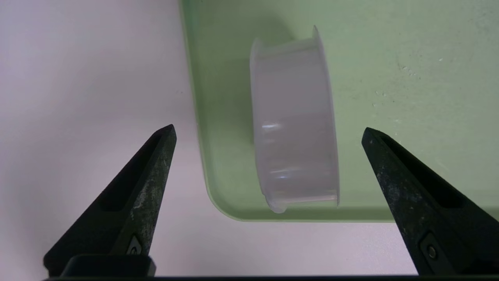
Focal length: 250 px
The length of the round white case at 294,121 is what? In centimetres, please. 7.8 cm
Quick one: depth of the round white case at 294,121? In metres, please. 0.106 m
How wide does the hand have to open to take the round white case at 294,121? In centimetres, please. 3.4 cm
